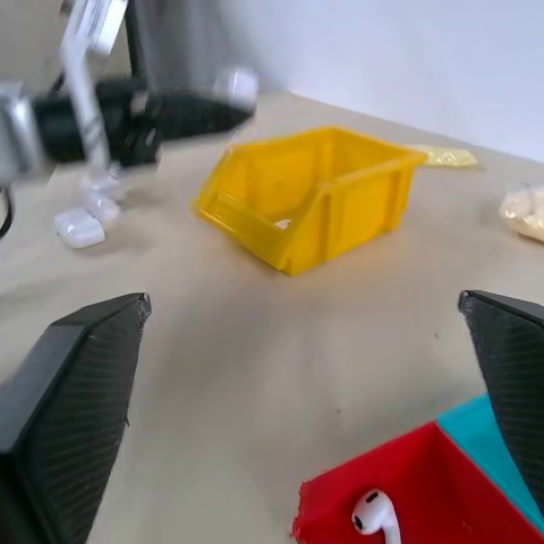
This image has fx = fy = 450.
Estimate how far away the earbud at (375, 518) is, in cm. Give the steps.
Real size ≈ 1.8 cm
Opposite edges: (354, 524), (394, 514)
Apparent size = √((394 - 354)² + (524 - 514)²) = 41 px
Distance = focal length × real size / apparent size = 450 × 1.8 / 41 = 19.8 cm
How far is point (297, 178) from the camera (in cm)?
45.6
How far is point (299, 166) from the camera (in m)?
0.45
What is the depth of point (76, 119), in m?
0.26
